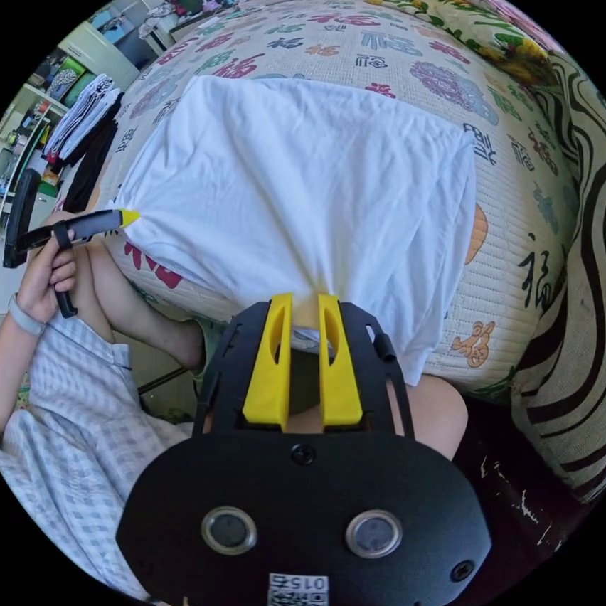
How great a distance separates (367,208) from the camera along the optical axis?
7.08 inches

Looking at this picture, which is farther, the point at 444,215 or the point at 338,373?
the point at 444,215

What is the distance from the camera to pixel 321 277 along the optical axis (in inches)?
7.57

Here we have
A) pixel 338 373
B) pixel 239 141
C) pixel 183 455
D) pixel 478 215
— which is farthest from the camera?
pixel 239 141

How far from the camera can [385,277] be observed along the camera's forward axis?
18.4 centimetres

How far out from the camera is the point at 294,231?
7.65 inches

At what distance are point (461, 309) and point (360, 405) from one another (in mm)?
193

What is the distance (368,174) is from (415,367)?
0.682 ft

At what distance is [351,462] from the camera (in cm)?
4.2

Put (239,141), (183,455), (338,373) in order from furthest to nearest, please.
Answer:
(239,141), (338,373), (183,455)

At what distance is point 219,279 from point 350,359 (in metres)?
0.186

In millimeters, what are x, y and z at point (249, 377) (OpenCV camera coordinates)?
(-21, 28, 72)

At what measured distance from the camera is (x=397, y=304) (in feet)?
0.602

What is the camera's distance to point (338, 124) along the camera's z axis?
7.58 inches

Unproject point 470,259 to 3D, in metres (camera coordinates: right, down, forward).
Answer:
(0.190, -0.048, 0.176)

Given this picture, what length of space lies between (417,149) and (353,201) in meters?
0.103

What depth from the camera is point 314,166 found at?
19.7 centimetres

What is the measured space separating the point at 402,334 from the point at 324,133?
25.3 cm

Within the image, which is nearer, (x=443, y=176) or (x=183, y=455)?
(x=183, y=455)

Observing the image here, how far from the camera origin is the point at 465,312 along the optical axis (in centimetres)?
17.6

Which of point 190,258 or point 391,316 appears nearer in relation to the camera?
point 391,316

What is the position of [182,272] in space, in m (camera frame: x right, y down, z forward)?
(-0.156, -0.040, 0.230)

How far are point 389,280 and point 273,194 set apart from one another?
0.511ft
